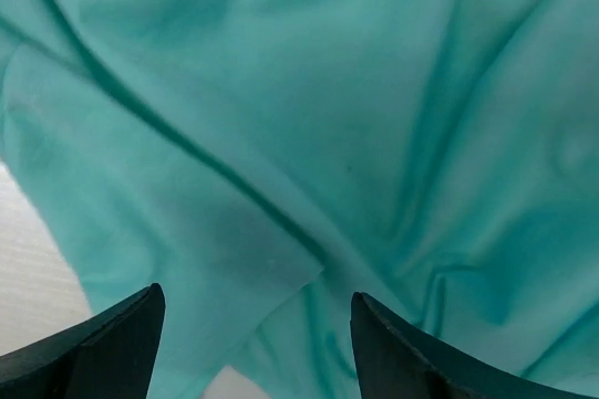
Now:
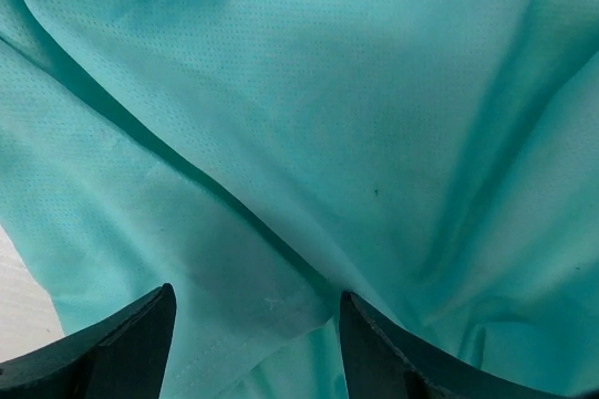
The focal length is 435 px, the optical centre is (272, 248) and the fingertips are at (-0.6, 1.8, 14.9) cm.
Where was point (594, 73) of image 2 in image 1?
[502, 66]
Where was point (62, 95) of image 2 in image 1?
[104, 98]
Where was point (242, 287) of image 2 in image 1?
[247, 252]
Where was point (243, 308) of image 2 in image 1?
[249, 270]
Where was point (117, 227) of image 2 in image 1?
[140, 209]
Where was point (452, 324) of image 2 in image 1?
[418, 275]
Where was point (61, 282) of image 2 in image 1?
[89, 263]
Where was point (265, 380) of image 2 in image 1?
[266, 338]
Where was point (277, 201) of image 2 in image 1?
[273, 179]
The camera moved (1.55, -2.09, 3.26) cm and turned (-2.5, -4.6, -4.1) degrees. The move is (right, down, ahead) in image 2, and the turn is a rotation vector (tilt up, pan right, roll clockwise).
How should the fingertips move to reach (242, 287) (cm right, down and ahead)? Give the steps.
Same point in image 1: (247, 252)
Lens distortion: small
With the camera's turn undone = (247, 252) rotated by (2.5, 4.6, 4.1) degrees = (282, 232)
Parallax in y = 232 − 287 = -55 px
Pixels from centre = 232 − 248 = -16 px
Depth = (focal length × move down − pixels from centre × move ahead) / parallax = (435 × (-2.09) − (-16) × 3.26) / (-55) = (-909.15 − (-52.16)) / (-55) = -856.99 / (-55) = 15.6 cm
Right of the camera = (x − centre x) × depth / focal length = (242 − 272) × 15.6 / 435 = -1.1 cm
Down from the camera = (y − centre y) × depth / focal length = (287 − 248) × 15.6 / 435 = 1.4 cm
From the fingertips = (right, down, depth) − fingertips = (-1.1, 1.4, 15.6) − (-0.6, 1.8, 14.9) = (-0.5, -0.4, 0.7) cm
Is that point where the fingertips would close? maybe
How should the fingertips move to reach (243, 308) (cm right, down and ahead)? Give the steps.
Same point in image 1: (249, 270)
Lens distortion: small
With the camera's turn undone = (249, 270) rotated by (2.5, 4.6, 4.1) degrees = (283, 251)
Parallax in y = 251 − 308 = -57 px
Pixels from centre = 251 − 248 = 3 px
Depth = (focal length × move down − pixels from centre × move ahead) / parallax = (435 × (-2.09) − 3 × 3.26) / (-57) = (-909.15 − 9.78) / (-57) = -918.93 / (-57) = 16.1 cm
Right of the camera = (x − centre x) × depth / focal length = (243 − 272) × 16.1 / 435 = -1.1 cm
Down from the camera = (y − centre y) × depth / focal length = (308 − 248) × 16.1 / 435 = 2.2 cm
From the fingertips = (right, down, depth) − fingertips = (-1.1, 2.2, 16.1) − (-0.6, 1.8, 14.9) = (-0.5, 0.4, 1.2) cm
Is that point where the fingertips would close? maybe
